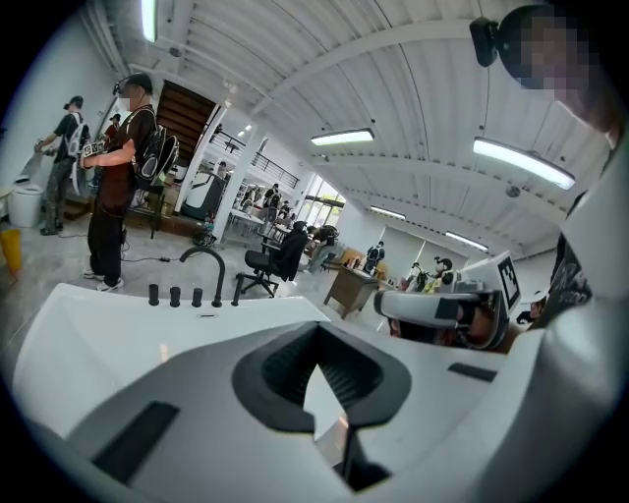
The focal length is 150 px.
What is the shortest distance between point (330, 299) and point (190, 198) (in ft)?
11.286

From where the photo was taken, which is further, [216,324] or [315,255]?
[315,255]

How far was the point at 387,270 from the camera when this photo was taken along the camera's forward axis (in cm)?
468.6

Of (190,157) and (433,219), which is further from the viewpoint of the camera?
(433,219)

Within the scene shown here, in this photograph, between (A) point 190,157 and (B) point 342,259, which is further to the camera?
(B) point 342,259

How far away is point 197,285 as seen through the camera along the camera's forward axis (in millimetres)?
1406

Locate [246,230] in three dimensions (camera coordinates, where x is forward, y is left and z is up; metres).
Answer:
(3.088, 1.493, 0.481)

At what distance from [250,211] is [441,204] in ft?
14.433

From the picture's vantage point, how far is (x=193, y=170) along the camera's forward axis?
6.934 ft

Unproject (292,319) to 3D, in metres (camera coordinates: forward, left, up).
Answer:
(0.866, 0.133, -0.419)

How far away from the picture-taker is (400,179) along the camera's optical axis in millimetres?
2663

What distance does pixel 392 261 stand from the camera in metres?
4.598

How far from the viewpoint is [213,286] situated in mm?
1556

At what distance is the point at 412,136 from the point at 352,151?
128.9cm

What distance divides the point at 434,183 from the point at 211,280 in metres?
3.896

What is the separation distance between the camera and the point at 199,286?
4.623 ft

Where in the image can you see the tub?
[108, 339]

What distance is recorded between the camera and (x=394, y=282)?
14.976 ft
